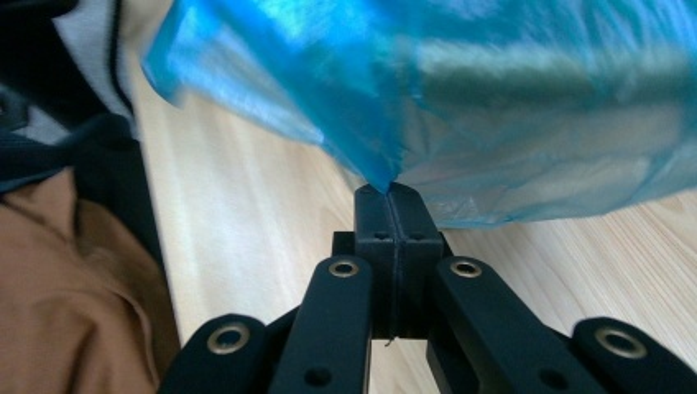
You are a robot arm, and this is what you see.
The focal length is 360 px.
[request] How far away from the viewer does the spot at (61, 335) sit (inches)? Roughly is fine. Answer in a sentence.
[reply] Seen from the camera, the spot at (61, 335) lies at a depth of 10in.
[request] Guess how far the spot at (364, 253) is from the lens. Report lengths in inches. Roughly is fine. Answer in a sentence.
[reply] The camera is separated from the spot at (364, 253) by 3in.
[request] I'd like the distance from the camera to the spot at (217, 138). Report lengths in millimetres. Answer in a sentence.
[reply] The z-distance from the camera to the spot at (217, 138) is 303mm.
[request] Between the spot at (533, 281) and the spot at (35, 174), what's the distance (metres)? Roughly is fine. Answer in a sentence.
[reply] The real-world distance between the spot at (533, 281) and the spot at (35, 174) is approximately 0.46m.
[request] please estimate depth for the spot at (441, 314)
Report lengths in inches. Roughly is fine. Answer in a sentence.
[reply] The camera is separated from the spot at (441, 314) by 3in.
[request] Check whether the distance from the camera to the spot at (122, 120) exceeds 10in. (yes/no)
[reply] Yes
